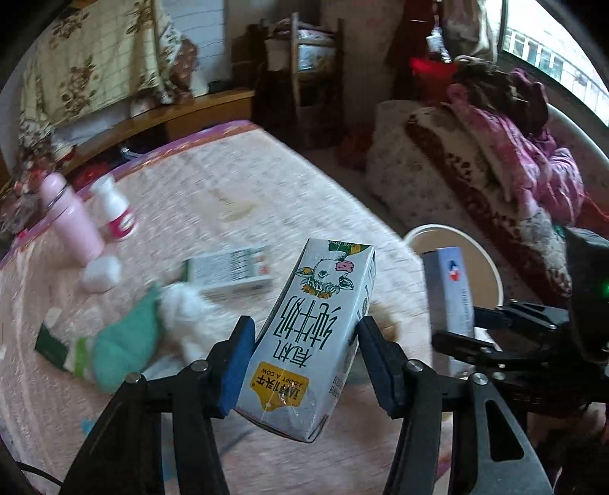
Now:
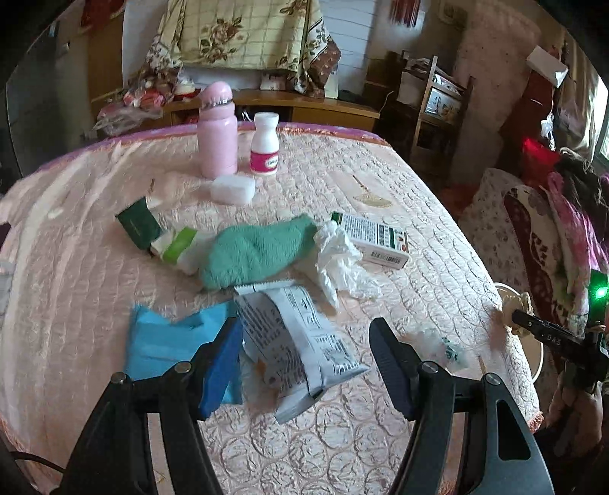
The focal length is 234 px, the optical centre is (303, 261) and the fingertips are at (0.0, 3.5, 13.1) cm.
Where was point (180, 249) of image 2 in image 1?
[82, 361]
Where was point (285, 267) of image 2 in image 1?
[155, 349]
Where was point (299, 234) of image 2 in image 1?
[149, 313]
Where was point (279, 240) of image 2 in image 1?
[136, 328]
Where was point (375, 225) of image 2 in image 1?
[229, 255]
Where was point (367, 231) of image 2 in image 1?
[220, 268]
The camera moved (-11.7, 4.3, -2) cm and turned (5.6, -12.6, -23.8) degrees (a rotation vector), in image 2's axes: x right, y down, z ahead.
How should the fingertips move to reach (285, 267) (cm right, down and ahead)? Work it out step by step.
Same point in image 1: (155, 349)
Lens distortion: too large to triangulate
Depth by eye ≈ 24.2 cm
Right of the camera = (x - centre x) * depth / focal length = (285 - 303) * 24.2 / 234 = -1.9 cm
Down from the camera = (y - centre y) * depth / focal length = (267 - 261) * 24.2 / 234 = 0.6 cm
Offset = (right, down, depth) - fingertips = (-1.9, 0.6, 24.2) - (0.0, 3.5, 13.1) = (-1.9, -2.9, 11.1) cm
Between the fingers? no
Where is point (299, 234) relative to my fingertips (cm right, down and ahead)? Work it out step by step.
Same point in image 1: (149, 313)
Lens distortion: too large to triangulate
Depth by eye ≈ 24.1 cm
Right of the camera = (x - centre x) * depth / focal length = (299 - 303) * 24.1 / 234 = -0.4 cm
Down from the camera = (y - centre y) * depth / focal length = (234 - 261) * 24.1 / 234 = -2.8 cm
Offset = (right, down, depth) - fingertips = (-0.4, -2.8, 24.1) - (0.0, 3.5, 13.1) = (-0.4, -6.3, 11.0) cm
Between the fingers? no
